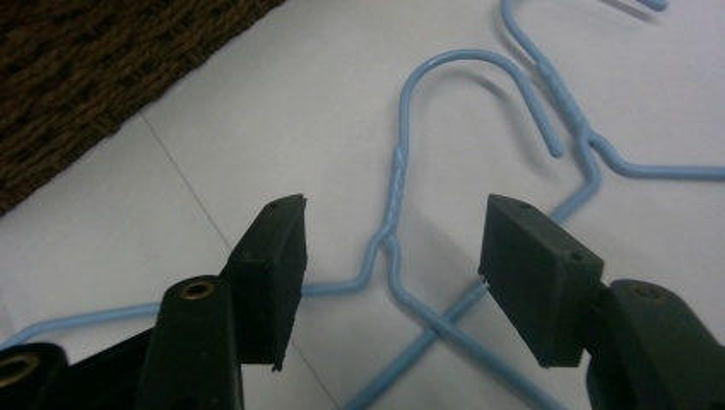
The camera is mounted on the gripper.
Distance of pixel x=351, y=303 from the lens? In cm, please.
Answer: 13.4 centimetres
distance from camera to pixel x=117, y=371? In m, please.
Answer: 0.061 metres
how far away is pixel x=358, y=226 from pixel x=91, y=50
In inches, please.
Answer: 5.1 inches
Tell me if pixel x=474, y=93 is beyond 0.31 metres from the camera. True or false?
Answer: false
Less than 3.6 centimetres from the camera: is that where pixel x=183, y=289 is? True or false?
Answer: false
